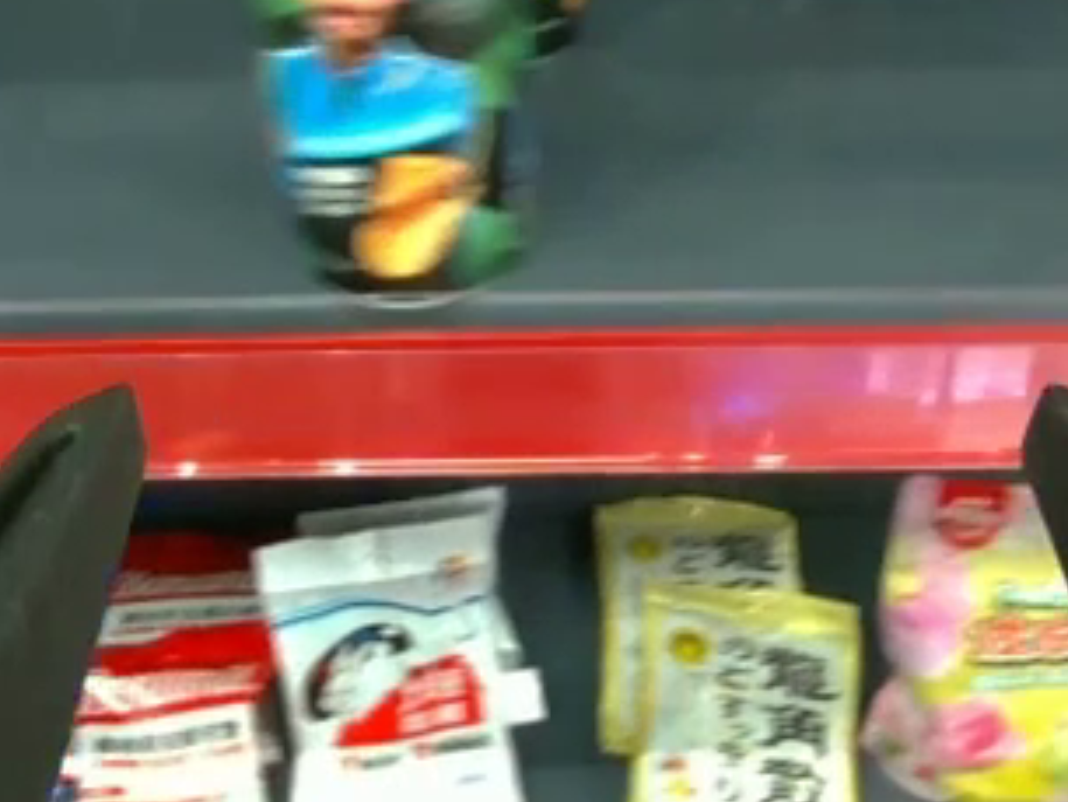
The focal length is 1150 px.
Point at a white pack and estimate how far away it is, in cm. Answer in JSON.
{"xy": [372, 593], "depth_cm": 70.8}
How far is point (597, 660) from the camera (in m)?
0.74
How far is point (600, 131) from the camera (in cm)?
38.4
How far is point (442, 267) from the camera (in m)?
0.30
